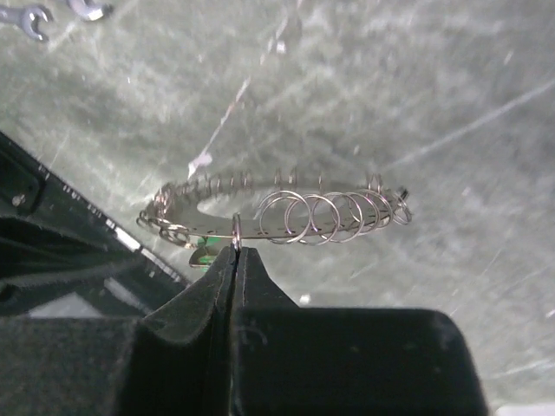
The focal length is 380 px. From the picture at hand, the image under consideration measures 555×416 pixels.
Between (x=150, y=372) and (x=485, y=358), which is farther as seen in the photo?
(x=485, y=358)

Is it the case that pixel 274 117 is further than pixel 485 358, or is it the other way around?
pixel 485 358

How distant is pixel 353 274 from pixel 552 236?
6.64 inches

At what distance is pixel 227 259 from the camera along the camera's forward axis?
0.399 ft

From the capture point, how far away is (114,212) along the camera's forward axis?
1.358 ft

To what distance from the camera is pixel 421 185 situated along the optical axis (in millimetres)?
336

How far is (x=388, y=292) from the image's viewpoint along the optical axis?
0.371m

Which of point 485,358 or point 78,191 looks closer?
point 485,358

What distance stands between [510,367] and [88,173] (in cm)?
47.3

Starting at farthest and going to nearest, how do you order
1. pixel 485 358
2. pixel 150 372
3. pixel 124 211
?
pixel 124 211
pixel 485 358
pixel 150 372

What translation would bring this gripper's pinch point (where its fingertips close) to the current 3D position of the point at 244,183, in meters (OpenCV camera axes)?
(-0.018, -0.042, 0.220)

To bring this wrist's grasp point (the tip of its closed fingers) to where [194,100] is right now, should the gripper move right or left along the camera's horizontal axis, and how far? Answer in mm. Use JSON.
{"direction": "left", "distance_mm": 65}

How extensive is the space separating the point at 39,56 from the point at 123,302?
0.946ft

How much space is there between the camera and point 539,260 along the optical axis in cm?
33.4

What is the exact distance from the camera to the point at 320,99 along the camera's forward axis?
33.3 centimetres

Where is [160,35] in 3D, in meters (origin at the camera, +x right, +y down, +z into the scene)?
(-0.110, -0.163, 0.345)

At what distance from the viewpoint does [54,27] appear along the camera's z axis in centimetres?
36.5

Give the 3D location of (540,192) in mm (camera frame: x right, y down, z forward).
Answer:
(215, -12, 318)

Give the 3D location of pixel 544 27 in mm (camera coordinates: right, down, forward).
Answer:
(196, -133, 286)

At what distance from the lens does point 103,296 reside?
1.462ft

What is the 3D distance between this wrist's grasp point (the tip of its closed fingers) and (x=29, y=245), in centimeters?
12.8

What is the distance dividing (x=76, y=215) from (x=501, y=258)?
0.440 metres

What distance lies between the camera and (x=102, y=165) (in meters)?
0.399

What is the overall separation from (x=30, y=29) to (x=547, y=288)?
55.0 centimetres

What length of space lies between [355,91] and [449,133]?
85 mm

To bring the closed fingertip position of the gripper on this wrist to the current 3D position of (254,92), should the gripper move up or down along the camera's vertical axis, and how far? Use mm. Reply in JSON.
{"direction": "up", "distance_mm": 124}

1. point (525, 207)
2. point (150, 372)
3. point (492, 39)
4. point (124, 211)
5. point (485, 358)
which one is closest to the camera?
point (150, 372)
